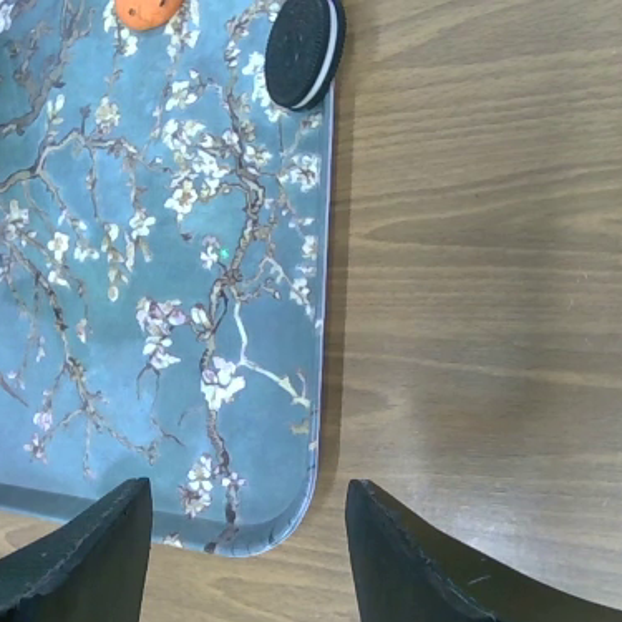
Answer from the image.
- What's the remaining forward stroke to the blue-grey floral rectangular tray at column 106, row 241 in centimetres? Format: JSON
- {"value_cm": 20.1}
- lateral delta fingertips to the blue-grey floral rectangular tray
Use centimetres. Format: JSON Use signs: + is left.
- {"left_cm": 7.4}
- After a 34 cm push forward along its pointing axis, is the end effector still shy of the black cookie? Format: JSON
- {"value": false}
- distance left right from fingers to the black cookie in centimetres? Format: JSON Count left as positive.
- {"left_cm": -2.4}
